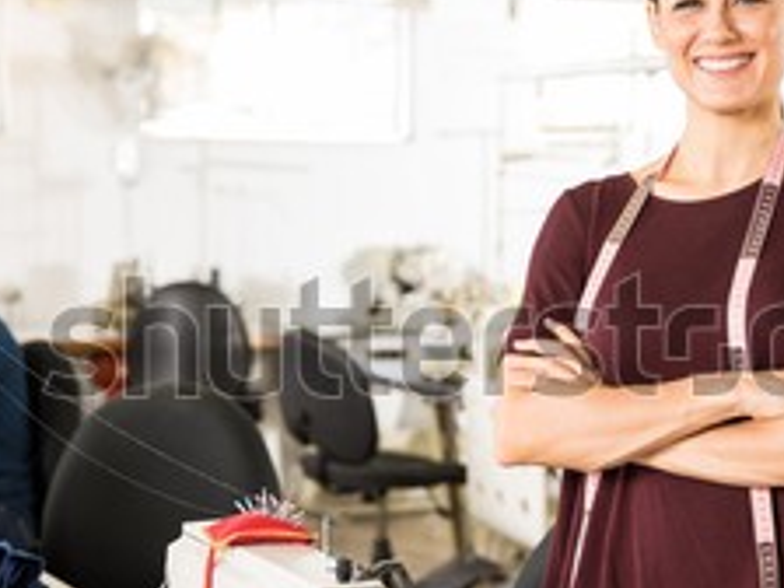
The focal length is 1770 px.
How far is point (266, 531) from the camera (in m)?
1.59
